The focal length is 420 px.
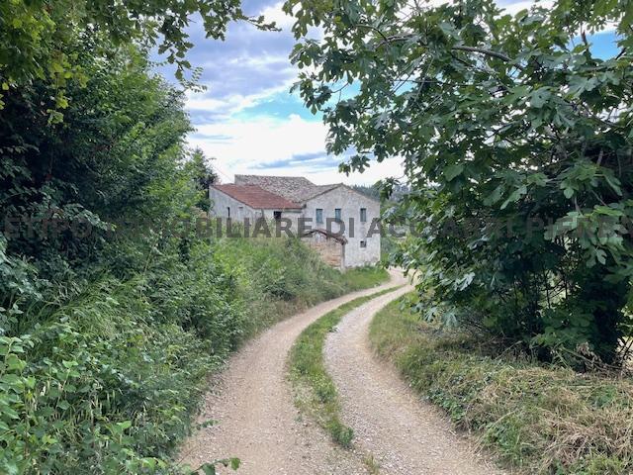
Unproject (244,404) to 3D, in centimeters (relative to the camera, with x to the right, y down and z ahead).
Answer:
(-99, 229, 573)

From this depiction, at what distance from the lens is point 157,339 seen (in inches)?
210

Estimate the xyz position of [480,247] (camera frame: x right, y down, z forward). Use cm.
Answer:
(231, 15, 588)

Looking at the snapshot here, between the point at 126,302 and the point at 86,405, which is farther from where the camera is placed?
the point at 126,302

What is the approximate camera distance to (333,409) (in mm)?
5531

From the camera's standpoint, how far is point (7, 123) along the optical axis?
471 cm

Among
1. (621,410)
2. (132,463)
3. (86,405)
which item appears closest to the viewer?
(132,463)

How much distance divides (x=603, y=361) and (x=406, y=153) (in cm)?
381

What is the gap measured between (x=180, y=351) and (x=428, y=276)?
3999 mm

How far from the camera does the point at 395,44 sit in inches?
187

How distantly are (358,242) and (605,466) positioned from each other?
23976mm

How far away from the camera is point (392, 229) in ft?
28.0

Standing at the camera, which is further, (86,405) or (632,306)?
(632,306)

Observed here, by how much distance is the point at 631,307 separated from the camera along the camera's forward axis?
14.0 feet

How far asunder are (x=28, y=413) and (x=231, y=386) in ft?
12.5

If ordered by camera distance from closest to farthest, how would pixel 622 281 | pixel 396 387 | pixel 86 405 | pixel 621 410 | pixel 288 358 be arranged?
pixel 86 405, pixel 621 410, pixel 622 281, pixel 396 387, pixel 288 358

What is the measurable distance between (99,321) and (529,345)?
531 cm

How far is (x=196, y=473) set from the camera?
2723 mm

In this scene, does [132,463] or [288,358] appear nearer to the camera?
[132,463]

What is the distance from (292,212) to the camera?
1051 inches

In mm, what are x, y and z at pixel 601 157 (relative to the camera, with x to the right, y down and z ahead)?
(3293, -919, 4805)

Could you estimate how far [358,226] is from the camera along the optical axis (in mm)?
28750

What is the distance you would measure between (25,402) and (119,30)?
2908mm
